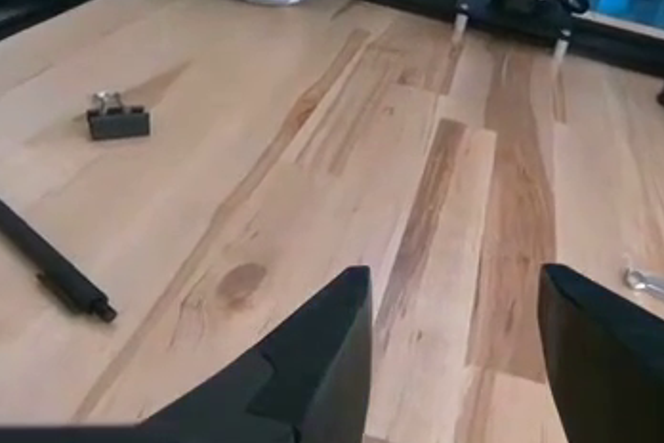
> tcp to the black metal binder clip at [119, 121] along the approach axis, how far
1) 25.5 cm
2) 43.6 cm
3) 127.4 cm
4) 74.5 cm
1
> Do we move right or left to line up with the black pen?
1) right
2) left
2
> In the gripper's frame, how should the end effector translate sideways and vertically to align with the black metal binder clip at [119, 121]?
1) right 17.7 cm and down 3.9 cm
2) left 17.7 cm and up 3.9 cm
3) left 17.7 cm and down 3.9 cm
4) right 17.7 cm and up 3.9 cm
3
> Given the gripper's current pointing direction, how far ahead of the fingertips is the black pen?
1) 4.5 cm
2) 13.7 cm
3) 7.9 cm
2
